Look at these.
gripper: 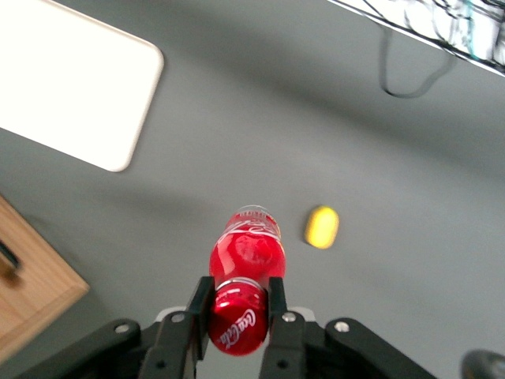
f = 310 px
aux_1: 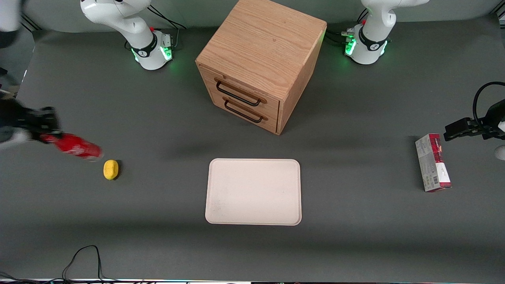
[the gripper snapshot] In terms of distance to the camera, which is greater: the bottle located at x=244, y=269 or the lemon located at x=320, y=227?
lemon

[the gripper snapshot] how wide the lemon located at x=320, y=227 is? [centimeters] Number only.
6.2

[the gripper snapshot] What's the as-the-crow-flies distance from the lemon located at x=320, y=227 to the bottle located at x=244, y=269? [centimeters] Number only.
46.3

